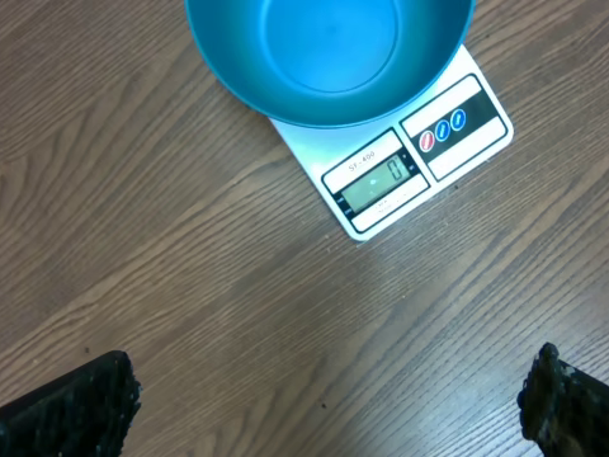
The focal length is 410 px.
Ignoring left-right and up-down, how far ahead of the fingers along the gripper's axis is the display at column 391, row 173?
Approximately 0.236 m
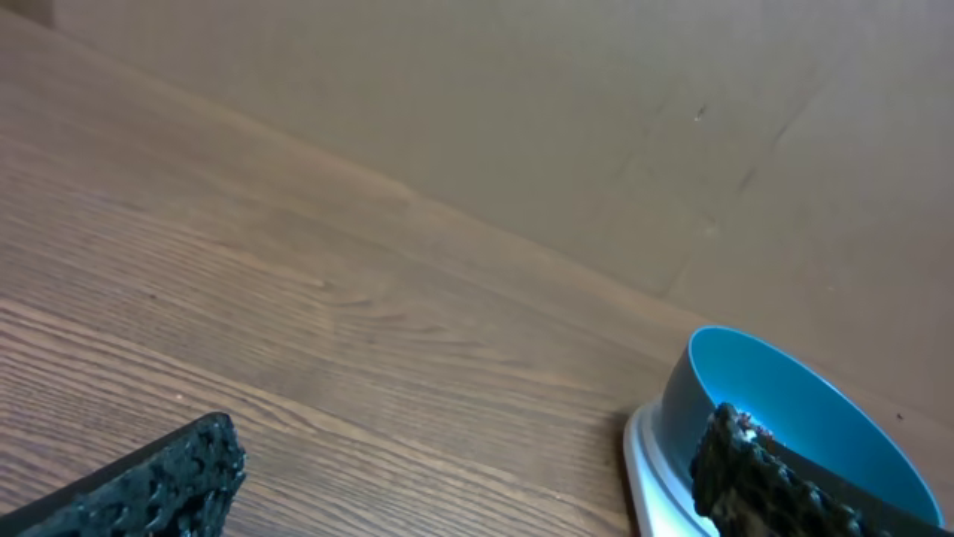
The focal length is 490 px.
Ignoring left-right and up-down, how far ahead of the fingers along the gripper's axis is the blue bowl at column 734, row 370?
Approximately 0.247 m
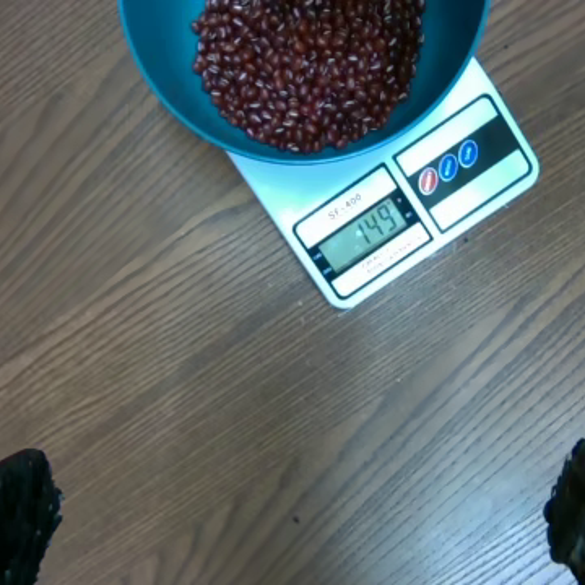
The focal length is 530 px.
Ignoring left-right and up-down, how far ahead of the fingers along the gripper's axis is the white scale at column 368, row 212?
Approximately 0.239 m
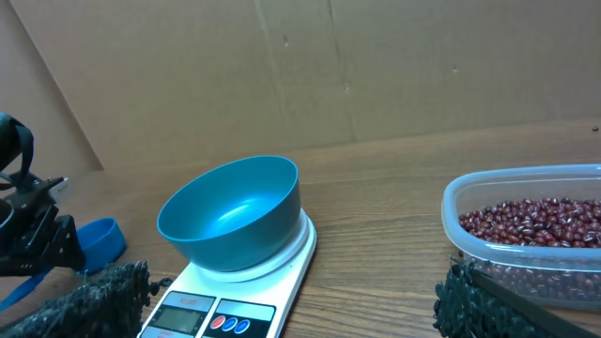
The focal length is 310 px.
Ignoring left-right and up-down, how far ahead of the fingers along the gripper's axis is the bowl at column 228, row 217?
Approximately 0.280 m
